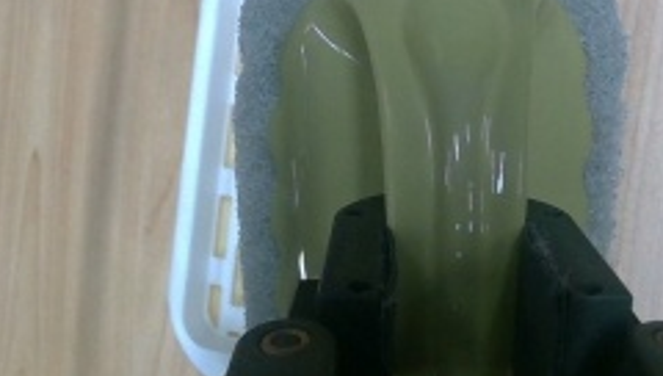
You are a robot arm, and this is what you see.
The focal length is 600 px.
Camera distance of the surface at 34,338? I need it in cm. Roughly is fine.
around 26 centimetres
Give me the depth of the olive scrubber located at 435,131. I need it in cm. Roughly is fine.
around 9 centimetres
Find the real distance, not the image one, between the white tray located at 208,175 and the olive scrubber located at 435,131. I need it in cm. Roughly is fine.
around 13 centimetres
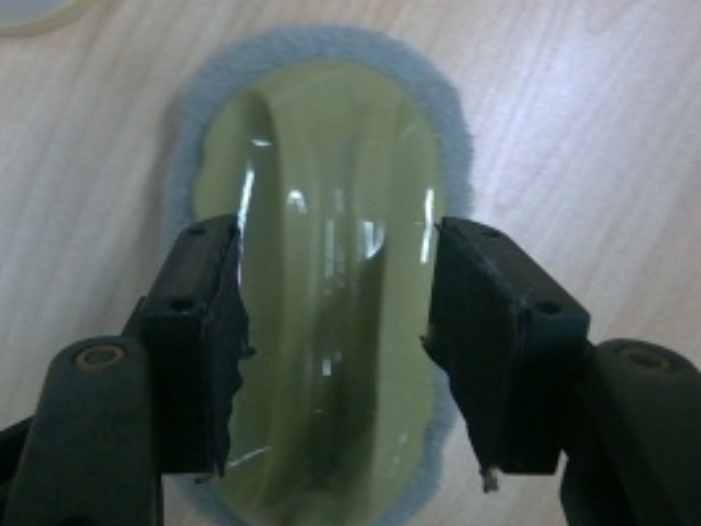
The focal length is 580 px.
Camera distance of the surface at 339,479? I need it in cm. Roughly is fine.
around 13 centimetres
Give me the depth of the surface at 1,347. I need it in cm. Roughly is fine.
around 16 centimetres
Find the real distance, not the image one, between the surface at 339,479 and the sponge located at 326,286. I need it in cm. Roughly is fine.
around 4 centimetres
